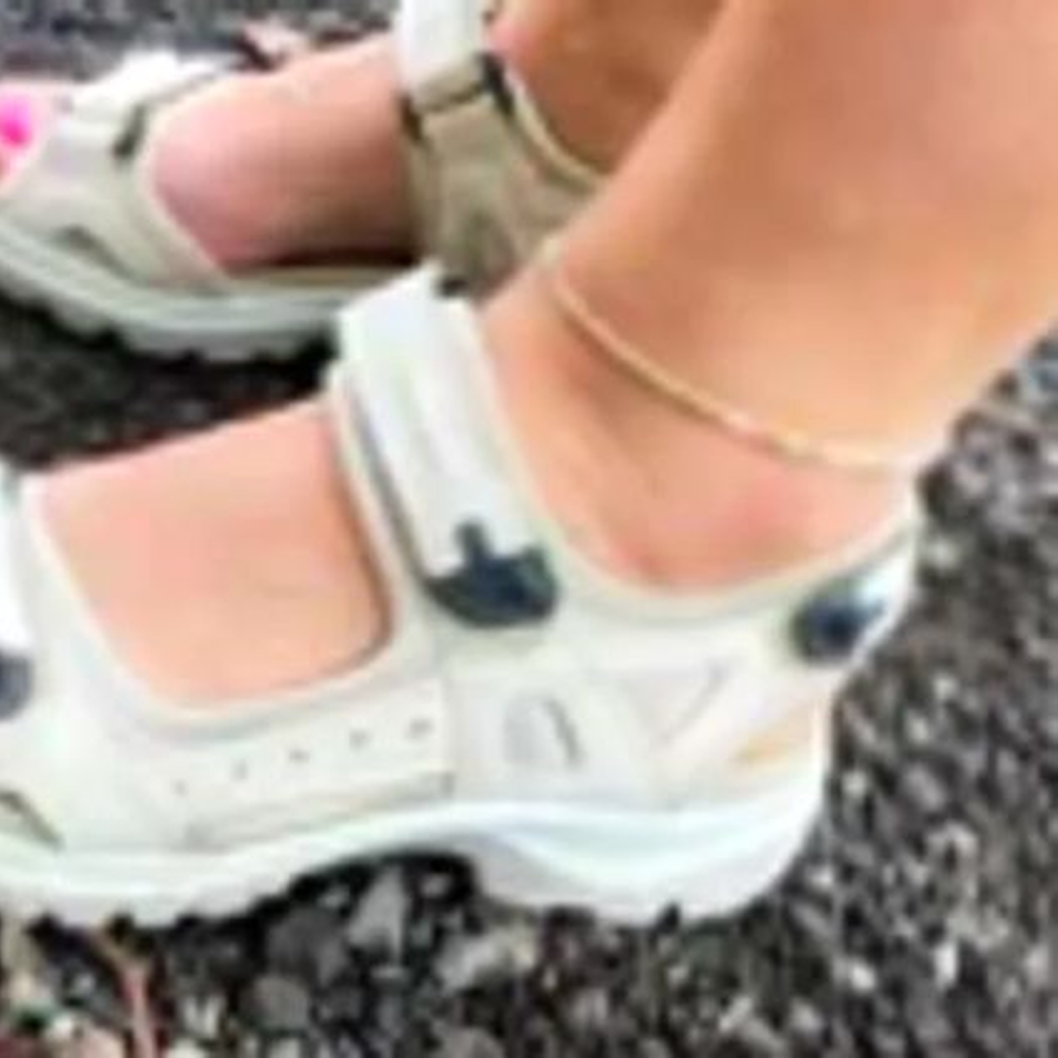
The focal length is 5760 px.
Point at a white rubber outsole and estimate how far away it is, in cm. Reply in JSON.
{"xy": [250, 872], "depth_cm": 123.7}
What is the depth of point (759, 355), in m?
1.19
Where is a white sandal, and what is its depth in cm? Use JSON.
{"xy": [333, 762], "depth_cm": 122.8}
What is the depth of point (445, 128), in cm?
135.9
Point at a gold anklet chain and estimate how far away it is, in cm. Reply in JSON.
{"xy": [712, 402], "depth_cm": 120.2}
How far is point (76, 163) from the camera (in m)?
1.40
